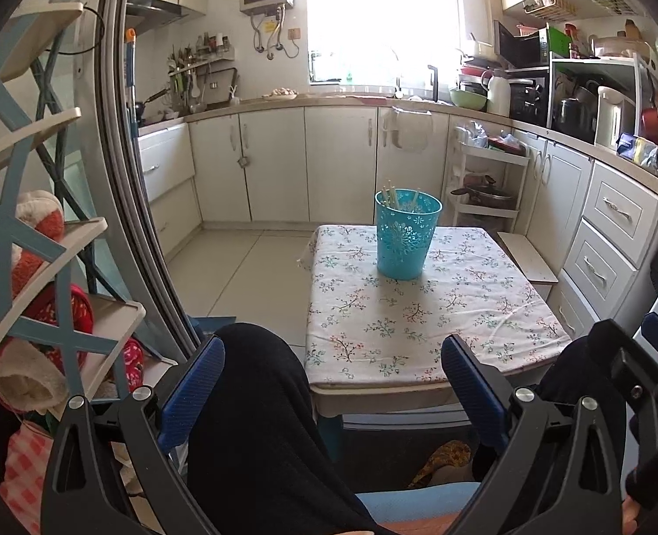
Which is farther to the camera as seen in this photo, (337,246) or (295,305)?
(295,305)

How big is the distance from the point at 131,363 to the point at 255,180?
4.172 feet

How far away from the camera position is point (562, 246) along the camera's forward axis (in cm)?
75.3

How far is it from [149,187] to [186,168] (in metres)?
0.35

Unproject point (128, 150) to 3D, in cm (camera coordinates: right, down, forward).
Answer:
(-35.8, -20.4, 34.6)

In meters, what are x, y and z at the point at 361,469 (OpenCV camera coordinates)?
(0.082, 0.531, 0.556)

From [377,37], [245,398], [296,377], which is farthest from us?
[377,37]

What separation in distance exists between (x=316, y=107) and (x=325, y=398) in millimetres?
1291

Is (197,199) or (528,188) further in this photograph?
(197,199)

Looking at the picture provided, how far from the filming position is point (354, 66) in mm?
1457

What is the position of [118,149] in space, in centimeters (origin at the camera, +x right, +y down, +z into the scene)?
(-35.6, -19.5, 31.7)

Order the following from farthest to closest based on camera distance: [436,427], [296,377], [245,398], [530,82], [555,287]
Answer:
1. [530,82]
2. [555,287]
3. [436,427]
4. [296,377]
5. [245,398]

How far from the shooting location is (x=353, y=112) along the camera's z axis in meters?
1.18

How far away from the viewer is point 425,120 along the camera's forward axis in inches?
40.79

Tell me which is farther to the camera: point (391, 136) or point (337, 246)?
point (391, 136)

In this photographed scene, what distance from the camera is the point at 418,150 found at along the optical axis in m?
1.14

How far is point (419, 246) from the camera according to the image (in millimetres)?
496

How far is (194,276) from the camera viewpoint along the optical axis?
4.191 ft

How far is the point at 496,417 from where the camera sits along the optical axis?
6.1cm

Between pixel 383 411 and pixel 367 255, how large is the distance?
0.36 m

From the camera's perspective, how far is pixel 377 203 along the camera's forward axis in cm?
49.6

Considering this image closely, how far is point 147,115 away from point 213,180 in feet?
2.87

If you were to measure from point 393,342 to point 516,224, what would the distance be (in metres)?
1.16
